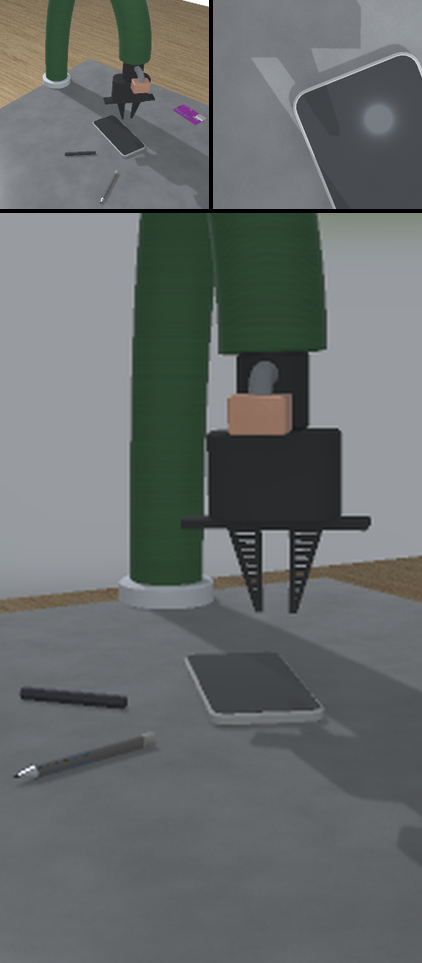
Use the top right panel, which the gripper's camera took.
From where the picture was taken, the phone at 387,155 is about 16.5 centimeters away.
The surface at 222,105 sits 18.7 centimeters from the camera.
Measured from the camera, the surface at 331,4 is 17.6 centimeters away.
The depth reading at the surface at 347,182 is 16.9 centimeters.
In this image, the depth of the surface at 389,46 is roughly 17.1 centimeters.
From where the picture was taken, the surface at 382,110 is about 16.4 centimeters away.
